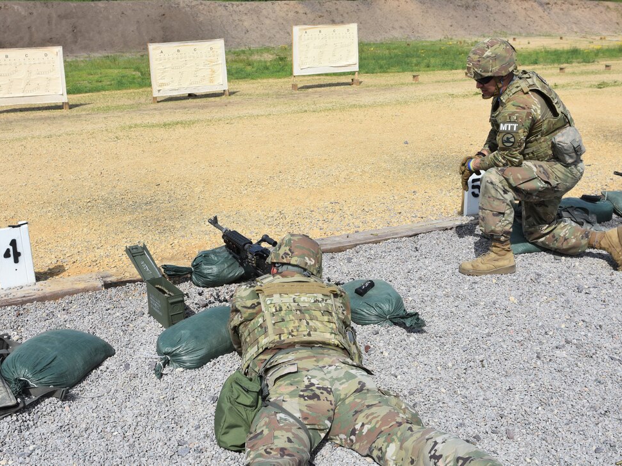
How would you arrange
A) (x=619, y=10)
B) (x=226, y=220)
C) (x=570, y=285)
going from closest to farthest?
1. (x=570, y=285)
2. (x=226, y=220)
3. (x=619, y=10)

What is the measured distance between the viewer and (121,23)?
121 feet

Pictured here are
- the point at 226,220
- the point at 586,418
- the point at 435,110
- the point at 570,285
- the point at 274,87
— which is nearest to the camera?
the point at 586,418

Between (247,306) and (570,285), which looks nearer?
(247,306)

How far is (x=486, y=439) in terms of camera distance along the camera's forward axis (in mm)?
3546

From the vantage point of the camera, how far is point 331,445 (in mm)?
3485

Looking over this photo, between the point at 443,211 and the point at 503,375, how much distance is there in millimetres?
3442

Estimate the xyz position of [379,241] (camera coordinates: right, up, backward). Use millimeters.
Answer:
(655, -87, -6332)

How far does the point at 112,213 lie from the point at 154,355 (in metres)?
3.56

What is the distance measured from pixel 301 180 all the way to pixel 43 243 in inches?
134

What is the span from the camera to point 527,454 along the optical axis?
342 cm

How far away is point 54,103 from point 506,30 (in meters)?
37.2

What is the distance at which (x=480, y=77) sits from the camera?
18.1 feet

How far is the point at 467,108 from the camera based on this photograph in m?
13.8

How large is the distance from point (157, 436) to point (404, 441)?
1382 mm

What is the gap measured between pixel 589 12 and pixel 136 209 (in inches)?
2043

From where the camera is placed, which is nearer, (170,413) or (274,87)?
(170,413)

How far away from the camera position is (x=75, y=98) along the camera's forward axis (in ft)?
56.2

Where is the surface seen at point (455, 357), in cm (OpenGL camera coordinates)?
(96, -82, -436)

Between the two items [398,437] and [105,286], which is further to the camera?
[105,286]

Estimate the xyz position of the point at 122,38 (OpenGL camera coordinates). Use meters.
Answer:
(-10.31, 10.63, -35.98)

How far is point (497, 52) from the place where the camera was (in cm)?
541

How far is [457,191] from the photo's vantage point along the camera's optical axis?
810 cm
